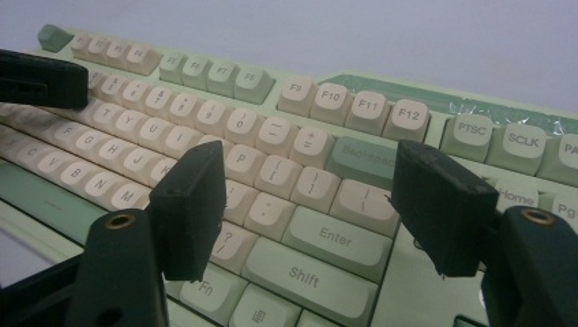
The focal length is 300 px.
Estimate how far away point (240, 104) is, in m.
0.166
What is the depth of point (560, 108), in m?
0.173
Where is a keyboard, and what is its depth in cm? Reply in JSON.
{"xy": [319, 263], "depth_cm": 11.2}
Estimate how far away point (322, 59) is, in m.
0.225
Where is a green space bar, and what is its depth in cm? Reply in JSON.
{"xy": [49, 203], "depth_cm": 14.5}
